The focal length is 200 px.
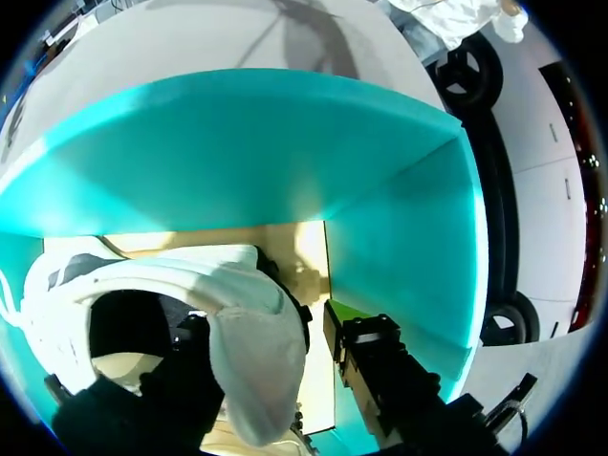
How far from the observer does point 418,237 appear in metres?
0.073

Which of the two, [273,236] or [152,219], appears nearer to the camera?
[152,219]

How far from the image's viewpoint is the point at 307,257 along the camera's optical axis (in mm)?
168

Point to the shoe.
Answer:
[251,358]

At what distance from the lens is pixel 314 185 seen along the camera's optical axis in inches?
3.28

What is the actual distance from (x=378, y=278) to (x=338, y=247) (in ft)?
0.167

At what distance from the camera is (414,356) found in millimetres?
71

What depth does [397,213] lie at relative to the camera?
84 mm

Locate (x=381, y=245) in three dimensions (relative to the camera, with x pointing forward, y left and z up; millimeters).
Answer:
(98, -40, -9)

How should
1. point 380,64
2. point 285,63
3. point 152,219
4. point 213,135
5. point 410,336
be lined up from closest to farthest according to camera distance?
point 213,135, point 410,336, point 152,219, point 285,63, point 380,64

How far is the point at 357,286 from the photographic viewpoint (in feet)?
0.416

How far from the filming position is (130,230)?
0.381 feet

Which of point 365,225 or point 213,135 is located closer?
point 213,135

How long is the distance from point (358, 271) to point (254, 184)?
8.6 cm

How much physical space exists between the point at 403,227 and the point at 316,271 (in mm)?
102

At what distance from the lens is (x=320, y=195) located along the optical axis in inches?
3.92

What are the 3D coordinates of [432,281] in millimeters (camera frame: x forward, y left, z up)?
(65, -50, -21)

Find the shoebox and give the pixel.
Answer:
(400, 238)

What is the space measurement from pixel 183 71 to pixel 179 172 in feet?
0.735
